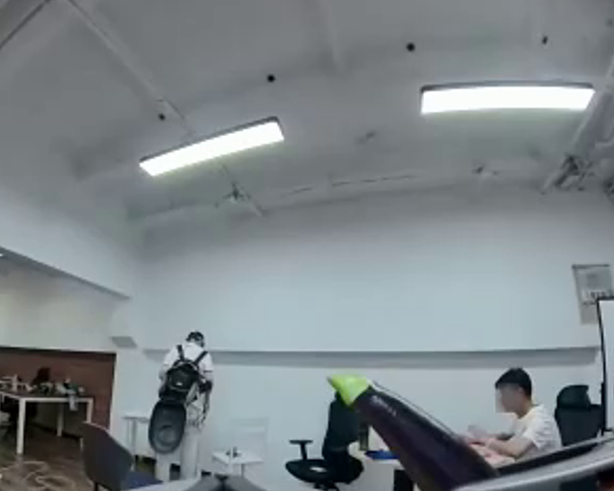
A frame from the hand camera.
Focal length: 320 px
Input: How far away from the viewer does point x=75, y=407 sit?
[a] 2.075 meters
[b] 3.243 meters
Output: b
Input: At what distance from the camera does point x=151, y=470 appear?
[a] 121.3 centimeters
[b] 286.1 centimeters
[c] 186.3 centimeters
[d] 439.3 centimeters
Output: b
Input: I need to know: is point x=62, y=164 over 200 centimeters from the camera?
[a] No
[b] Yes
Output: b
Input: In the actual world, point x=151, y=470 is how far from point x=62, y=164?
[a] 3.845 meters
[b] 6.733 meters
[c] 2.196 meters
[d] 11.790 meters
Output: a
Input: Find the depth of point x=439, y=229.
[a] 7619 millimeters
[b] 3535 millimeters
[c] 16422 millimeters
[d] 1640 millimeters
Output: b
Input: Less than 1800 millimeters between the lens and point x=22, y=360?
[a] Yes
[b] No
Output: b
